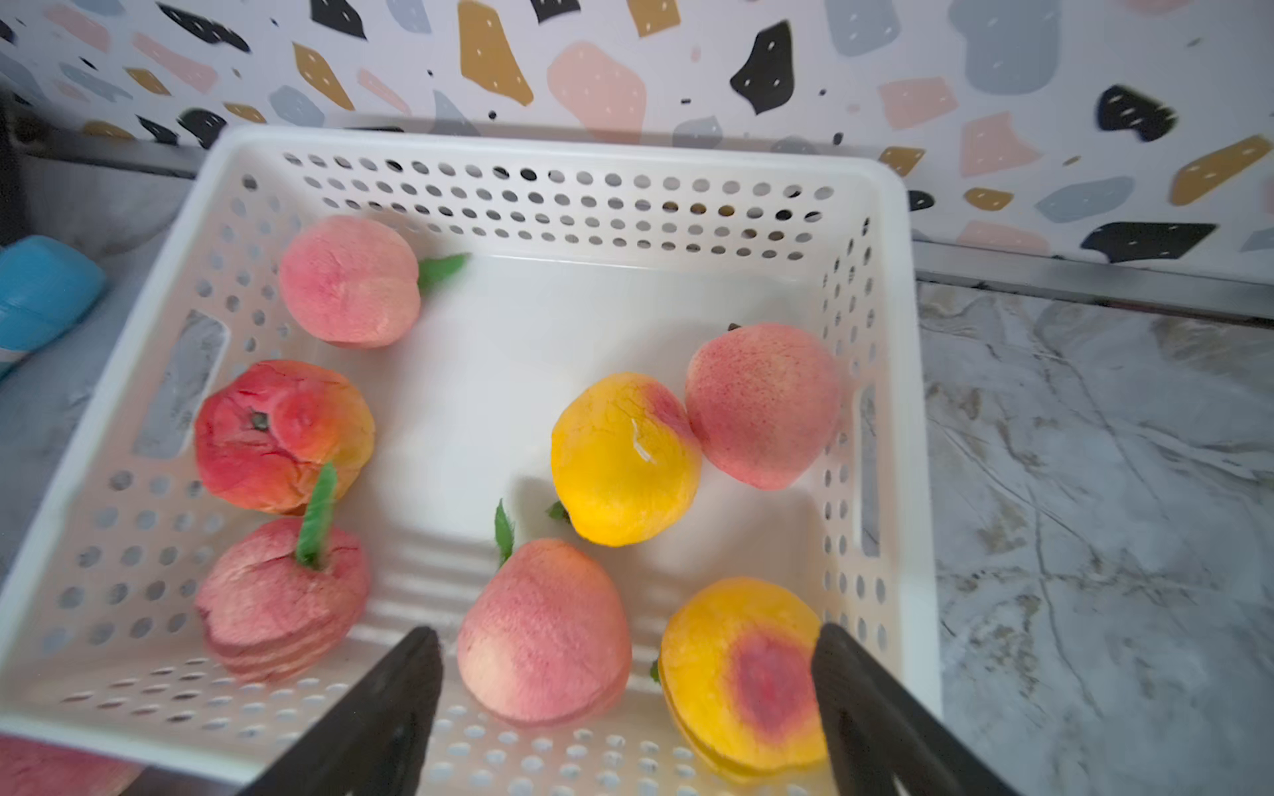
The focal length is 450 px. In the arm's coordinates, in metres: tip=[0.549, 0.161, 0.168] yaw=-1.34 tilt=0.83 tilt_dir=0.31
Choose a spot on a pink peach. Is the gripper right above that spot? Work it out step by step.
Pink peach: pixel (347, 266)
Where the gripper would land: (652, 607)
Error right in the picture ≈ -0.148 m
Error up in the picture ≈ 0.147 m
Picture right, in the arm's axes = (cos(yaw), sin(yaw)) = (cos(-1.34), sin(-1.34)) = (0.229, -0.973)
Picture up, in the arm's axes = (-sin(yaw), cos(yaw)) = (0.973, 0.229)
Move = error right × picture right + error up × picture up = -0.148 × (0.229, -0.973) + 0.147 × (0.973, 0.229) = (0.109, 0.178) m
New position = tip + move = (0.549, 0.161) + (0.109, 0.178) = (0.658, 0.339) m
Length of the move = √(0.109² + 0.178²) = 0.209 m
Lined up (within 0.02 m)? 0.209 ≥ 0.02, so no
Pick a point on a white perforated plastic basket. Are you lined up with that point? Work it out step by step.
White perforated plastic basket: pixel (634, 247)
Where the gripper would land: (652, 607)
Error right in the picture ≈ -0.008 m
Error up in the picture ≈ 0.186 m
Picture right, in the arm's axes = (cos(yaw), sin(yaw)) = (cos(-1.34), sin(-1.34)) = (0.229, -0.973)
Picture up, in the arm's axes = (-sin(yaw), cos(yaw)) = (0.973, 0.229)
Move = error right × picture right + error up × picture up = -0.008 × (0.229, -0.973) + 0.186 × (0.973, 0.229) = (0.179, 0.050) m
New position = tip + move = (0.549, 0.161) + (0.179, 0.050) = (0.728, 0.211) m
Length of the move = √(0.179² + 0.050²) = 0.186 m
Lined up (within 0.02 m)? 0.186 ≥ 0.02, so no
